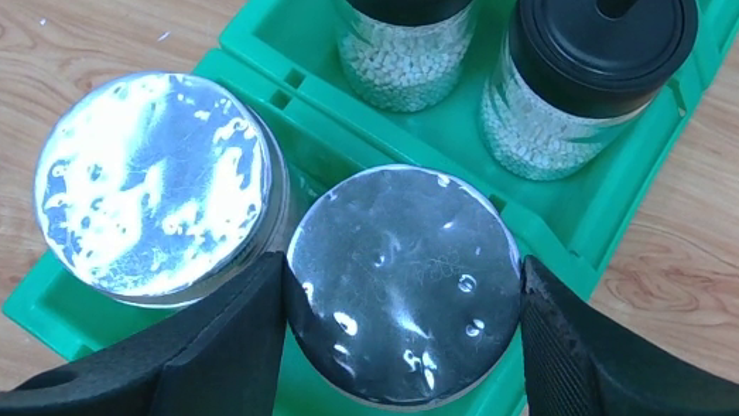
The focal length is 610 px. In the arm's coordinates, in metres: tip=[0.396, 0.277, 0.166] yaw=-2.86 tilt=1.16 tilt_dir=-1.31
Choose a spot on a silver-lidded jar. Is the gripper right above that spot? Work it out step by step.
Silver-lidded jar: pixel (167, 203)
Spot straight below the gripper: (400, 270)
Gap right in the picture ≈ -0.054 m
Gap up in the picture ≈ 0.014 m
Picture right, in the arm's axes = (cos(yaw), sin(yaw)) = (cos(-2.86), sin(-2.86)) = (-0.961, -0.278)
Picture up, in the arm's axes = (-sin(yaw), cos(yaw)) = (0.278, -0.961)
Move = gap right × picture right + gap up × picture up = -0.054 × (-0.961, -0.278) + 0.014 × (0.278, -0.961) = (0.056, 0.002) m
Goal = tip + move = (0.396, 0.277) + (0.056, 0.002) = (0.452, 0.279) m
Distance to move = √(0.056² + 0.002²) = 0.056 m
Lined up (within 0.02 m)? 0.056 ≥ 0.02, so no
